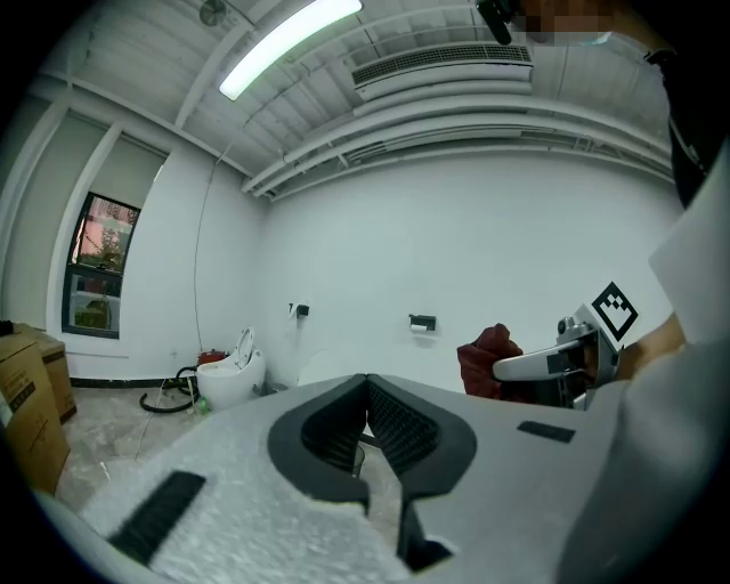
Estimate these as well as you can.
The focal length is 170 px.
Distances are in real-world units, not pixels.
As the crow flies, the spot at <218, 394> to the spot at <349, 366> is 1.21m.
As the crow flies, the spot at <504, 238> to the spot at <392, 245> is 0.82m.
As the crow flies, the spot at <284, 215> to the spot at <514, 229> is 2.47m.
The spot at <349, 366> is at a depth of 1.34m.
